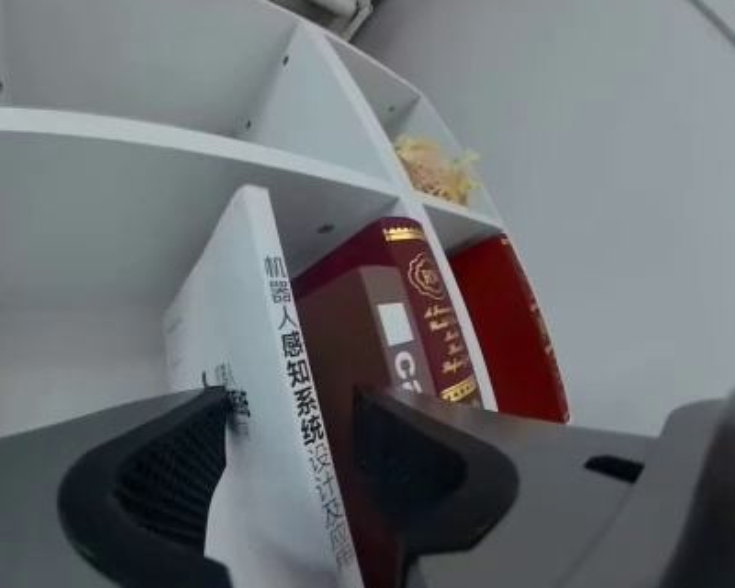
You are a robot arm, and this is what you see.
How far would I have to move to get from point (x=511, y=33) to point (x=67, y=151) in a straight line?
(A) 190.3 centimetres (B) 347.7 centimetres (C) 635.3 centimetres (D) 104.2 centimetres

(D)

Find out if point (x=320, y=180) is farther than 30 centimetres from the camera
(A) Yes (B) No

(B)

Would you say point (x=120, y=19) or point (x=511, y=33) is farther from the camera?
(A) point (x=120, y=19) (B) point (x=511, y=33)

(B)

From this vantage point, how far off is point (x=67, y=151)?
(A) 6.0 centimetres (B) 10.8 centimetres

(A)

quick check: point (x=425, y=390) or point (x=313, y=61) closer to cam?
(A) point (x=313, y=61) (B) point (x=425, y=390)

(B)

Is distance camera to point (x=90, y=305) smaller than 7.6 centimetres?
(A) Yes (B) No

(B)

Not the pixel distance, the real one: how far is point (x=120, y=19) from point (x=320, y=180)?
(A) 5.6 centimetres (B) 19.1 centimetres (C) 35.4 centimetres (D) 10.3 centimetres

(C)

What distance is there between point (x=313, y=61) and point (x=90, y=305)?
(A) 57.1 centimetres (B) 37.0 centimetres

(B)

